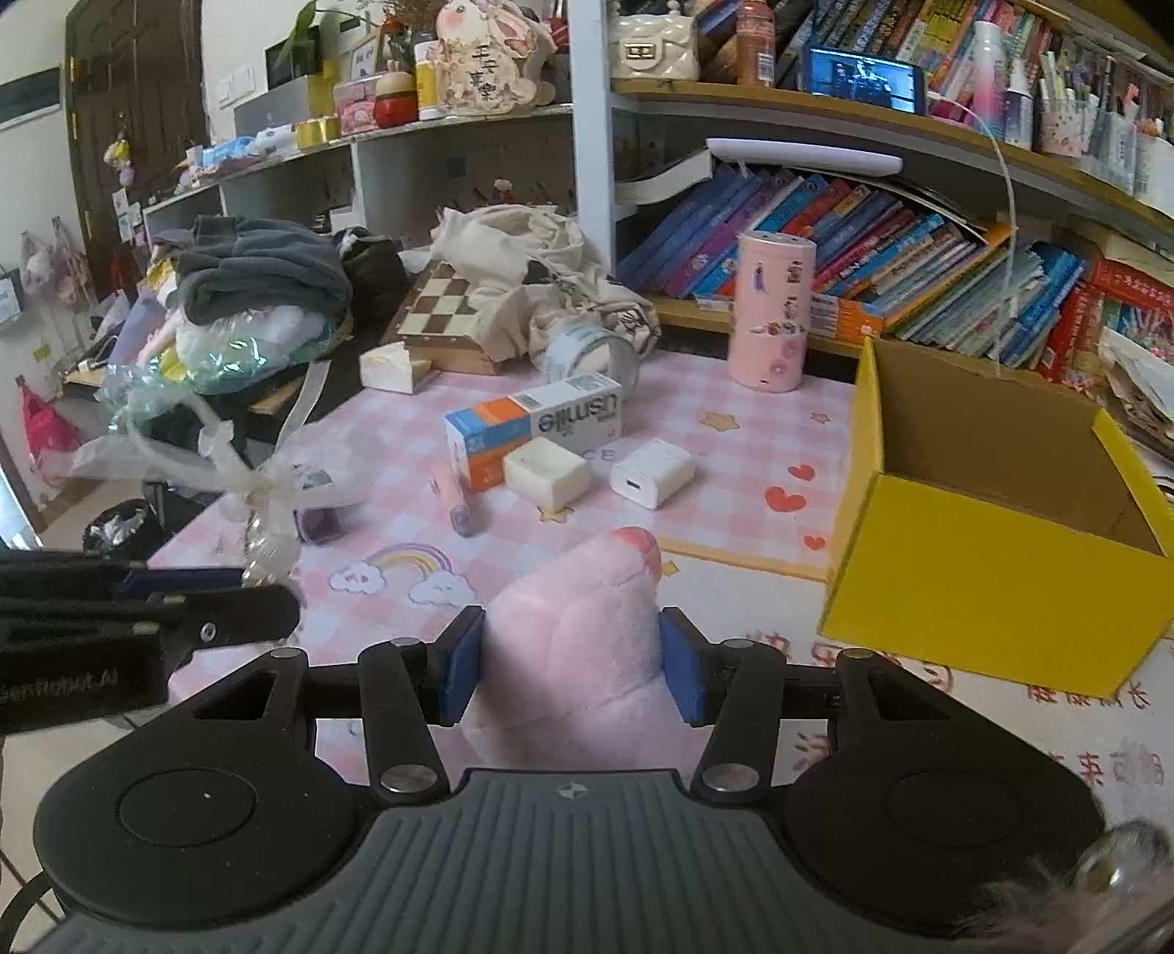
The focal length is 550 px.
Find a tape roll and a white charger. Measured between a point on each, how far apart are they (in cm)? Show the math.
Tape roll: at (577, 349), depth: about 48.1 cm
White charger: at (658, 468), depth: about 40.7 cm
Gap in the image plane: about 12.4 cm
Depth gap = 48.1 - 40.7 = 7.4 cm
Straight-line distance = sqrt(gap in the image plane^2 + depth gap^2) = sqrt(12.4^2 + 7.4^2) = 14.4 cm
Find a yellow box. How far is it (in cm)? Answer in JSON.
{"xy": [1004, 534], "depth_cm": 20.3}
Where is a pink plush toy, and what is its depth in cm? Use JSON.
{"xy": [572, 693], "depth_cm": 12.1}
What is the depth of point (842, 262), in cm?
59.5
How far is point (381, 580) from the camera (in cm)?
36.0
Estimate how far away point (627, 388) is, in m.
0.52
